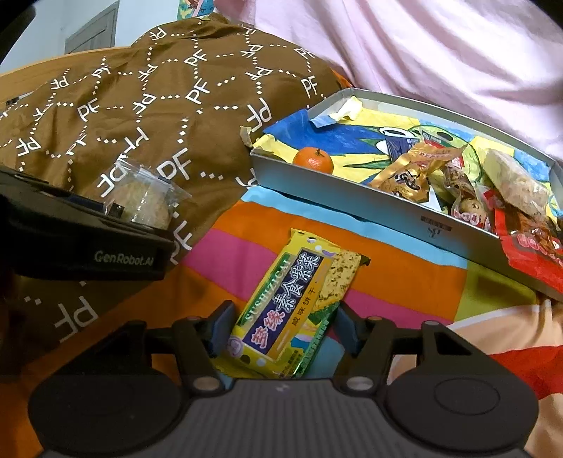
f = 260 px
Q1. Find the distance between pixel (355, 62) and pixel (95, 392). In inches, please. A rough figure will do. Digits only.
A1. 20

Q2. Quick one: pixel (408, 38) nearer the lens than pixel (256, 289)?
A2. nope

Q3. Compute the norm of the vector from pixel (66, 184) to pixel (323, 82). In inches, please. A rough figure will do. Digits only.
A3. 13

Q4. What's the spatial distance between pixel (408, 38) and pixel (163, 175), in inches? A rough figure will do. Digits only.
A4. 17

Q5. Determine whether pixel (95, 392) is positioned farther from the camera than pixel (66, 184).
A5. nope

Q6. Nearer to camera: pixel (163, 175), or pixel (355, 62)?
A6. pixel (163, 175)

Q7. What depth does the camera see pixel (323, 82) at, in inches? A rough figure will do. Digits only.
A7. 12

